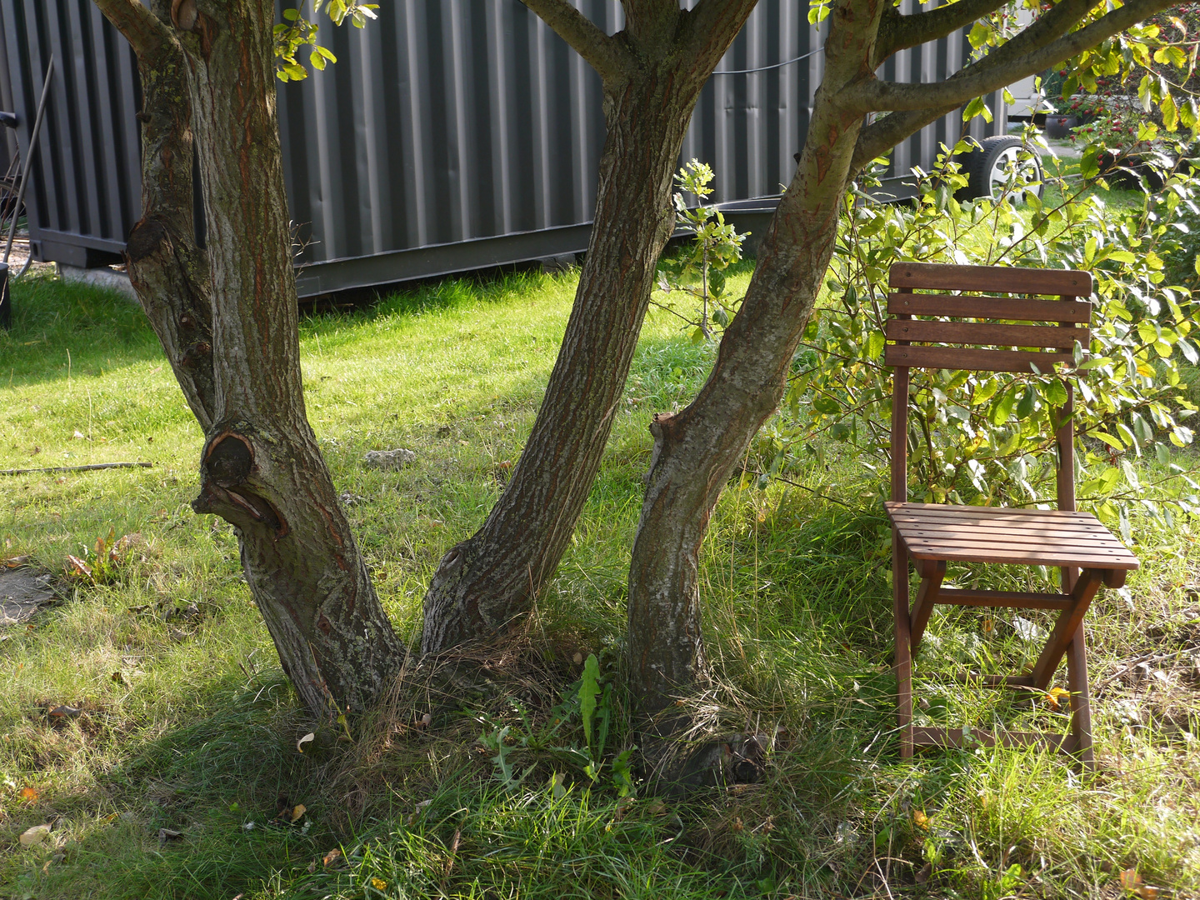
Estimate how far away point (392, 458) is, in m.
4.715
